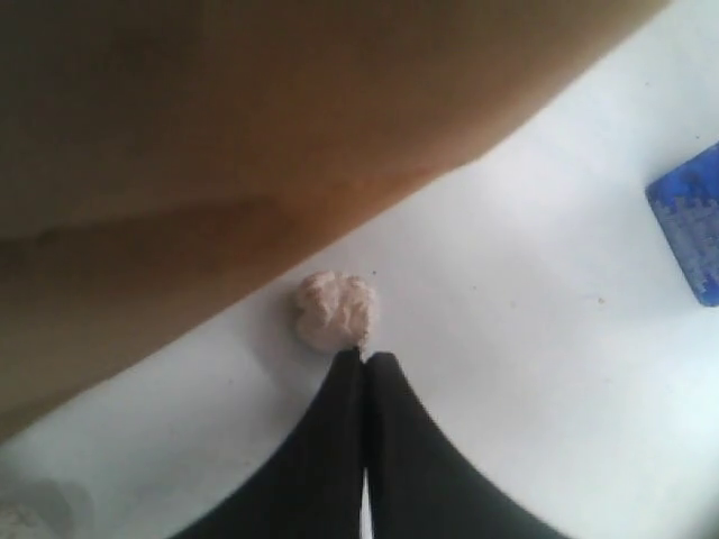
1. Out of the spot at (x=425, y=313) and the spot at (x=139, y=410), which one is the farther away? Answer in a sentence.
Comparing the spot at (x=425, y=313) with the spot at (x=139, y=410), the object at greater depth is the spot at (x=425, y=313).
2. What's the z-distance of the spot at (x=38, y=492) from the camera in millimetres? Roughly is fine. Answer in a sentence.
The spot at (x=38, y=492) has a depth from the camera of 101 mm.
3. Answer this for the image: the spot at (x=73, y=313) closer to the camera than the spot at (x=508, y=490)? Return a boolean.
True
